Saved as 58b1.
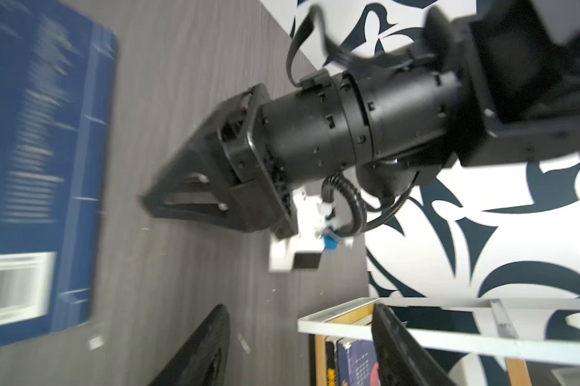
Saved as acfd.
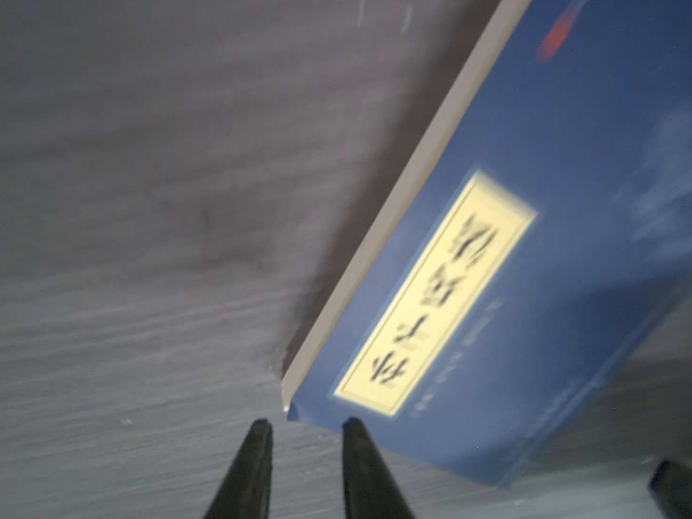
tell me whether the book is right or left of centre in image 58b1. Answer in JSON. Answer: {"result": "left"}
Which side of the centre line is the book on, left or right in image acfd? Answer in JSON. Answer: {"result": "right"}
